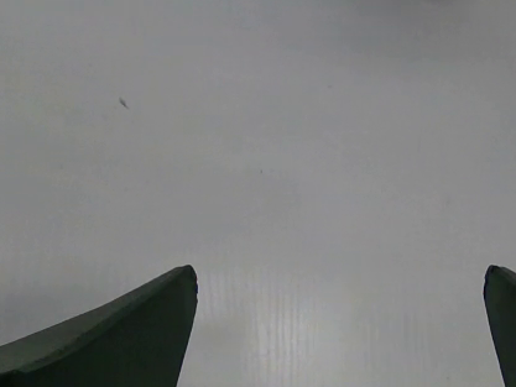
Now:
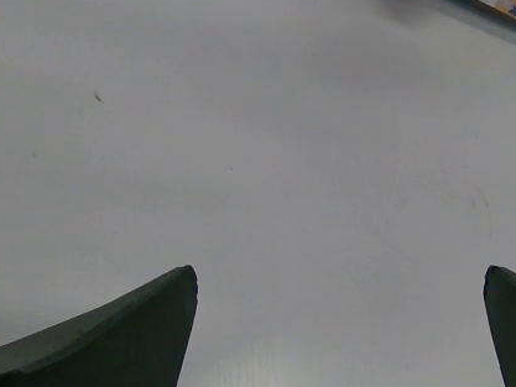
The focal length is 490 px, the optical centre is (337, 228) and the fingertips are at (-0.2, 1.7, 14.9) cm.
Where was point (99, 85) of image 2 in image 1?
[124, 89]
